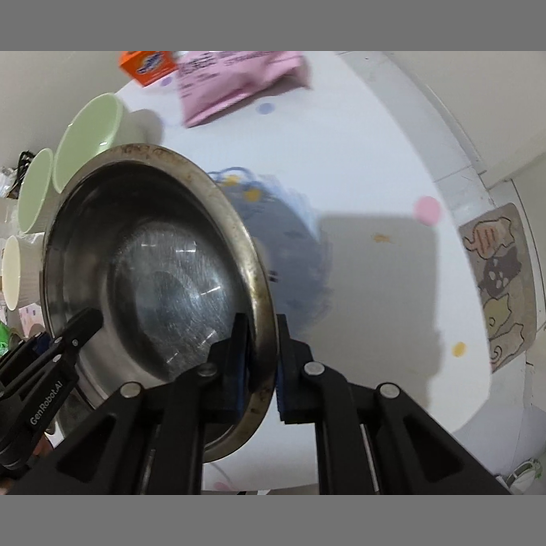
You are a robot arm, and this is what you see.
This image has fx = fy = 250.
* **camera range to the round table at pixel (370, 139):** 17 cm
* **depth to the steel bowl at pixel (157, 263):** 15 cm
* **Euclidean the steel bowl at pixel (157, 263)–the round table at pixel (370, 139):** 19 cm
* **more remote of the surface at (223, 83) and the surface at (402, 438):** the surface at (223, 83)
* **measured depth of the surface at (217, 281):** 14 cm
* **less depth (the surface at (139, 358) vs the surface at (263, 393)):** the surface at (263, 393)
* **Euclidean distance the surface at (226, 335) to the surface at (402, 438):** 11 cm
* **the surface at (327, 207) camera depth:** 18 cm
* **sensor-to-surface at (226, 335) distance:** 14 cm
